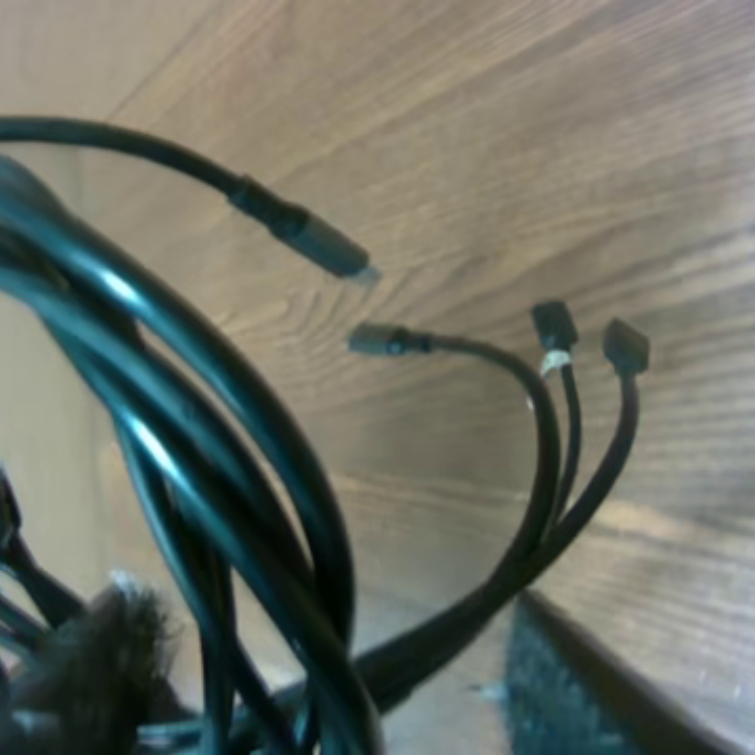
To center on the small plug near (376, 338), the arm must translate right.
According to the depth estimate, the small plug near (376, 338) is 42 cm from the camera.
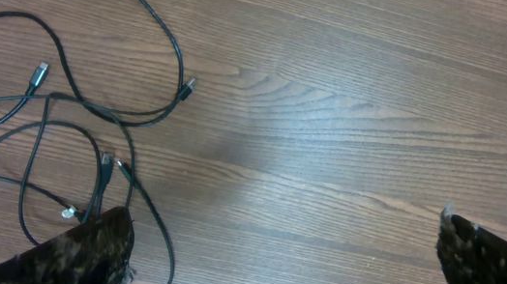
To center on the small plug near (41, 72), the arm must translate left.
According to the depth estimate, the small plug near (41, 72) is 37 cm from the camera.
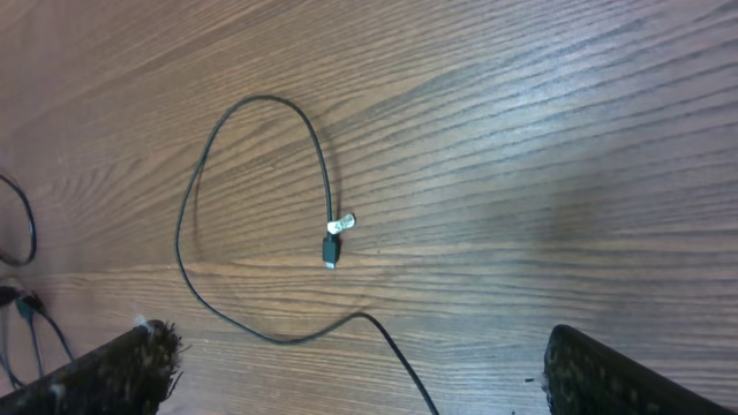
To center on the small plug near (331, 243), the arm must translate left.
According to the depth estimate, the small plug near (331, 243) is 30 cm from the camera.
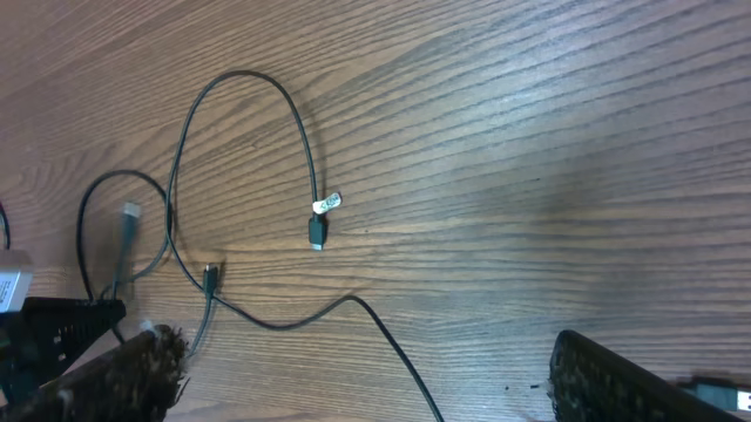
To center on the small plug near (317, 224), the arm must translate left.
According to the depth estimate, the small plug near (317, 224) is 30 cm from the camera.
